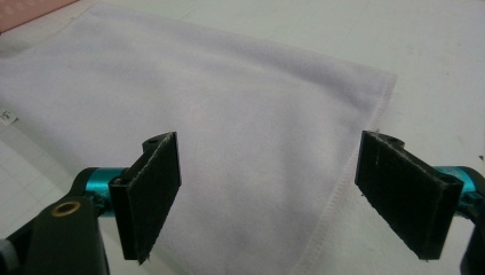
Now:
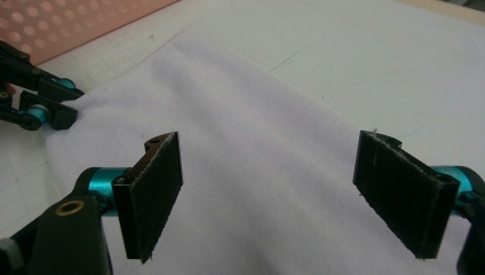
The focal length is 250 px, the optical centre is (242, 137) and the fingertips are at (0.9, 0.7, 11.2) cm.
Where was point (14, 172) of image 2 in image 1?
out of view
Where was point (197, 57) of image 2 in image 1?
[112, 17]
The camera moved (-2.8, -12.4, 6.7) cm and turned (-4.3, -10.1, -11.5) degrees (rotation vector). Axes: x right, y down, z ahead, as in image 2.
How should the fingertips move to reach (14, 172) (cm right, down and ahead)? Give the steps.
In image 1: out of view, so can't triangulate
Depth ~ 20.4 cm
Right of the camera ~ -18.8 cm
Down from the camera ~ 2.9 cm
Offset = (right, down, depth) - fingertips = (-18.8, 2.9, 20.4) - (0.9, 0.7, 11.2) = (-19.7, 2.2, 9.2) cm
Between the fingers? no
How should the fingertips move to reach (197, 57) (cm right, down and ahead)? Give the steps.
In image 1: (112, 17)
Lens distortion: small
Without the rotation = (112, 17) rotated by (4.3, 10.1, 11.5) degrees = (186, -17)
Parallax in y = -17 - 57 = -74 px
Pixels from centre = -17 - 137 = -154 px
Depth = (focal length * move down - pixels from centre * move ahead) / parallax = (250 * (-12.4) - (-154) * 6.7) / (-74) = (-3100 - (-1031.8)) / (-74) = -2068.2 / (-74) = 27.9 cm
Right of the camera = (x - centre x) * depth / focal length = (197 - 242) * 27.9 / 250 = -5.0 cm
Down from the camera = (y - centre y) * depth / focal length = (57 - 137) * 27.9 / 250 = -8.9 cm
Offset = (right, down, depth) - fingertips = (-5.0, -8.9, 27.9) - (0.9, 0.7, 11.2) = (-5.9, -9.6, 16.7) cm
Between the fingers? no
